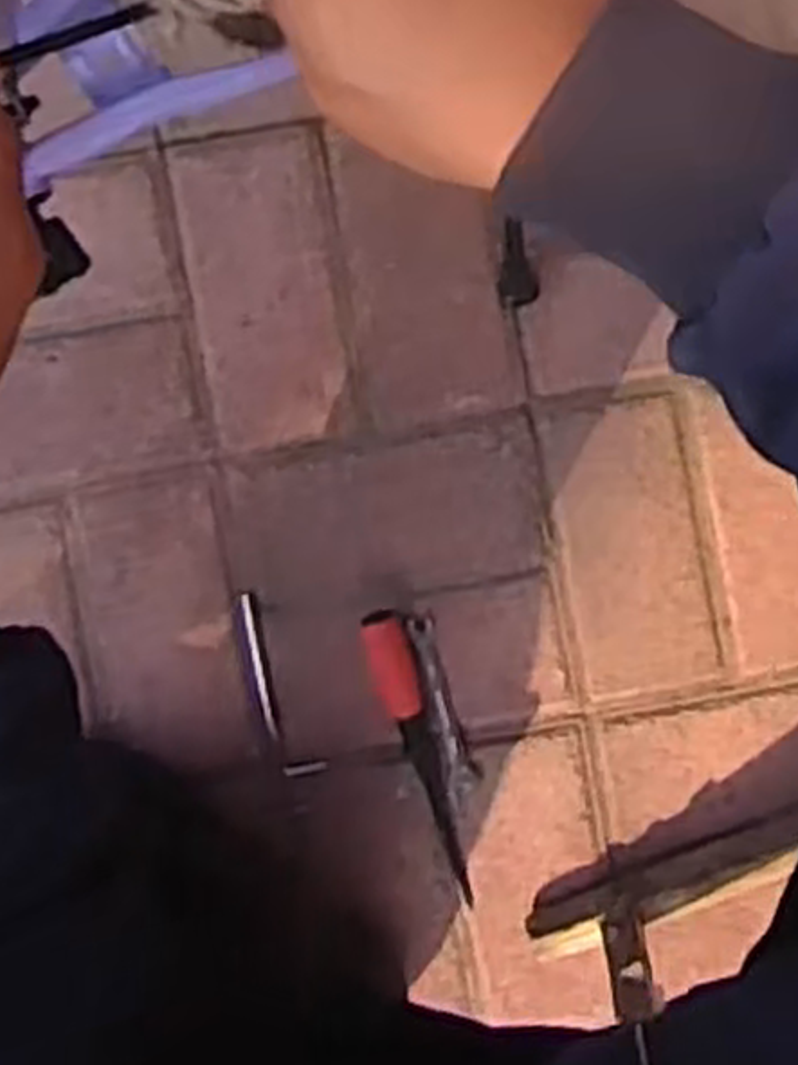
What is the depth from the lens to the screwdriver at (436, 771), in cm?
90.8
